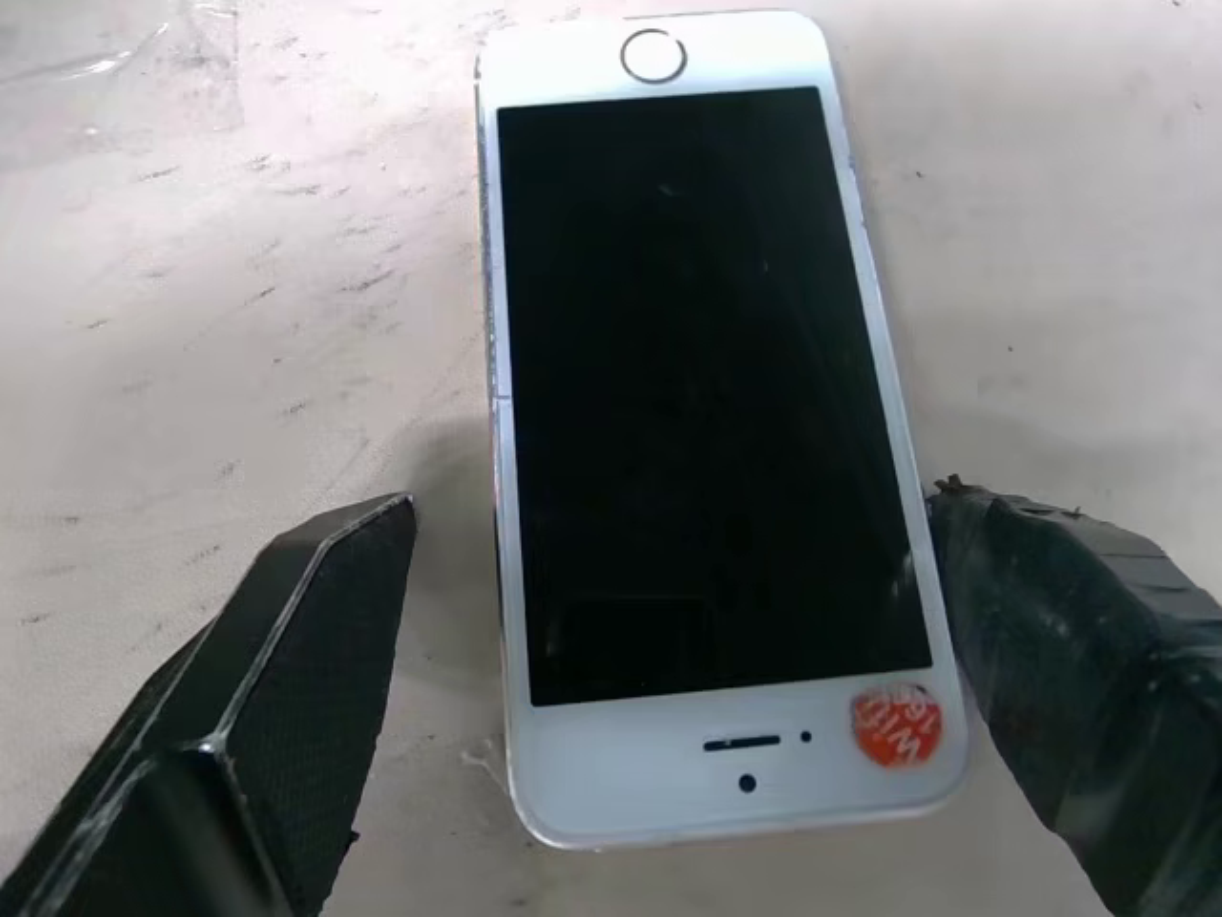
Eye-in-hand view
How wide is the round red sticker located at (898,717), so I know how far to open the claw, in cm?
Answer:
1.1 cm.
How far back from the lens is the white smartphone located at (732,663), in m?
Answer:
0.092 m.
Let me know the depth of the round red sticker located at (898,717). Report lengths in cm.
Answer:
9.0 cm.
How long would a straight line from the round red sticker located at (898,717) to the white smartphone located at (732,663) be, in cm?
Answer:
2.1 cm.
